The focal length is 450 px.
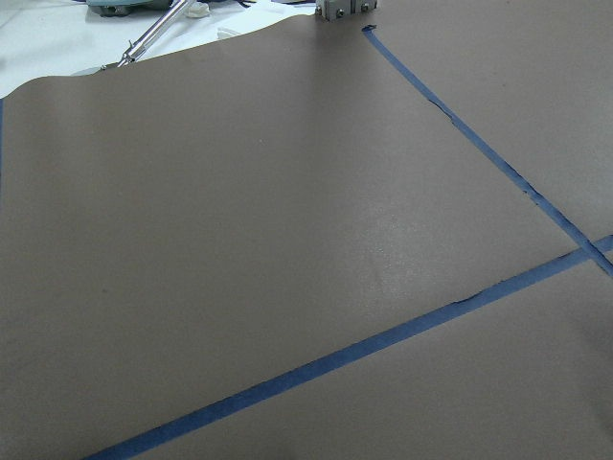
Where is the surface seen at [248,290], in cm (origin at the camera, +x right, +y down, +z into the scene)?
(-4.0, 4.0, 30.8)

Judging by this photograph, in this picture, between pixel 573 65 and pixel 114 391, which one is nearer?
pixel 114 391

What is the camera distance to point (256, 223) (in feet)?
1.131

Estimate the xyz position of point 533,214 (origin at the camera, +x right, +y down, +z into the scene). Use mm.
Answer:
(171, -14, 336)

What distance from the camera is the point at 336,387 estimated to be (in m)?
0.264

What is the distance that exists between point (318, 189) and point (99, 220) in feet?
0.582

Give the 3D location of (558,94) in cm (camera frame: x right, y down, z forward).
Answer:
(24.0, -13.2, 42.4)

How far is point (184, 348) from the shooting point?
28.5 cm

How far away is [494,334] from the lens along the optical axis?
0.279 m

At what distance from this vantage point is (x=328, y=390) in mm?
263

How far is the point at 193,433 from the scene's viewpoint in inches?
9.94

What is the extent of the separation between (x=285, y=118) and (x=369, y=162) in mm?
97

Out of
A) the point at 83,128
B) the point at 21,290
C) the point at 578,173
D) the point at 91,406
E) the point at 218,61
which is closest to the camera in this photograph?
the point at 91,406

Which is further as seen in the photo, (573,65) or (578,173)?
(573,65)

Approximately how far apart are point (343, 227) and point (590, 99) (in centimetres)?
27.9

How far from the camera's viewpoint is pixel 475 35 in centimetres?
49.5

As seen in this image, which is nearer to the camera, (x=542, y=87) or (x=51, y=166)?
(x=51, y=166)

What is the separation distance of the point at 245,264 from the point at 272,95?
202 mm

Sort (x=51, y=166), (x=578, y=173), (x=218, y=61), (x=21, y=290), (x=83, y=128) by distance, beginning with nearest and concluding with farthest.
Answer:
(x=21, y=290), (x=578, y=173), (x=51, y=166), (x=83, y=128), (x=218, y=61)

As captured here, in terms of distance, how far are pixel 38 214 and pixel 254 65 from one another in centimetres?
25.9

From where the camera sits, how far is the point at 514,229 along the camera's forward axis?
0.328 m

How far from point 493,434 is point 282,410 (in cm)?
11.8

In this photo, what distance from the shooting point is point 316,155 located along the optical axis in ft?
1.274
